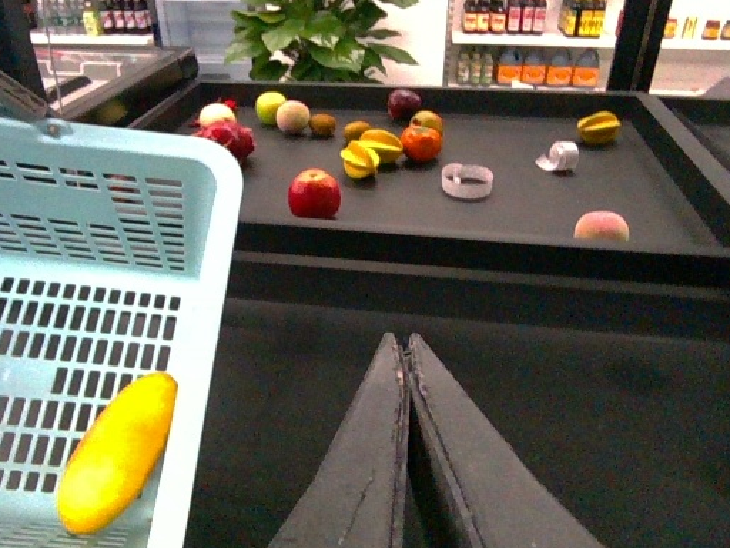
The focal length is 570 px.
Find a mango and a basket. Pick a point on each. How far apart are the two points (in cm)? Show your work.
Mango: pixel (114, 460), depth: about 39.2 cm
Basket: pixel (57, 250), depth: about 49.4 cm
Gap in the image plane: about 16.7 cm
Depth gap = 49.4 - 39.2 = 10.2 cm
Total distance = sqrt(gap in the image plane^2 + depth gap^2) = sqrt(16.7^2 + 10.2^2) = 19.6 cm
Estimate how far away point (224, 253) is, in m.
0.352
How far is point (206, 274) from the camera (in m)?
0.344
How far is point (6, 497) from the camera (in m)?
0.443
